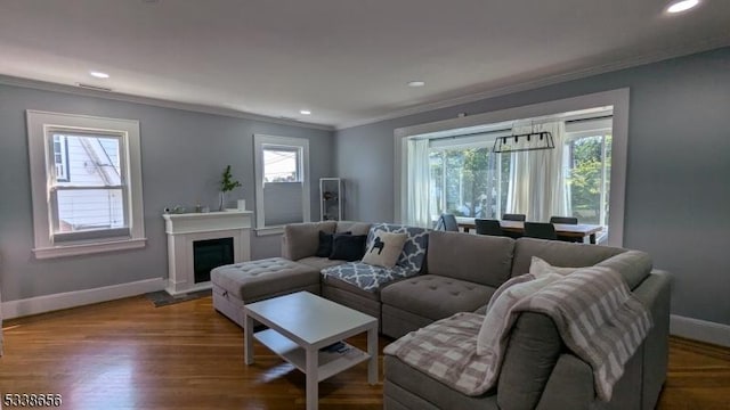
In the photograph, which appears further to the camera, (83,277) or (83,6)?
(83,277)

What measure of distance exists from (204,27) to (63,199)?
2.83 meters

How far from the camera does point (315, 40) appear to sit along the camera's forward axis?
2539 millimetres

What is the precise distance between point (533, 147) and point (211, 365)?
16.2 ft

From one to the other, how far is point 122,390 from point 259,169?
349cm

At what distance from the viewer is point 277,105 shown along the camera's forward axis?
455cm

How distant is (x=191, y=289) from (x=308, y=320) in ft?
8.98

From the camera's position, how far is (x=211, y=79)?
3412 mm

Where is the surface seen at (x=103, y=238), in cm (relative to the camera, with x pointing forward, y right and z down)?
(396, -303, 39)

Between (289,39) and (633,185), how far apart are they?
3.24m

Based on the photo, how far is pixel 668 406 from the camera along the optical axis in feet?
6.68

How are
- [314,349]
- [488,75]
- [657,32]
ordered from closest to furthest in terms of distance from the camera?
[314,349] < [657,32] < [488,75]

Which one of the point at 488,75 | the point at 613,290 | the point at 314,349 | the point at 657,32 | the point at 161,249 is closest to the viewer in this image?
the point at 613,290

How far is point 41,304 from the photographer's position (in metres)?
3.59

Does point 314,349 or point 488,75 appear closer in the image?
point 314,349

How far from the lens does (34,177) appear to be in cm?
350

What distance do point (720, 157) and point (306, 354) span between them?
349 centimetres

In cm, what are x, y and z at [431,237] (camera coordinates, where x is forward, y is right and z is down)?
(337, 66, 32)

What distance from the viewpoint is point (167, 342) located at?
114 inches

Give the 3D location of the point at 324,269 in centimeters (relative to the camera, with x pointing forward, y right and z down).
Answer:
(356, -42, 67)

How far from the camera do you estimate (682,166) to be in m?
2.87

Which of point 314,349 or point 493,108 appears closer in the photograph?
point 314,349

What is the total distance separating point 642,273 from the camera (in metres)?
1.93
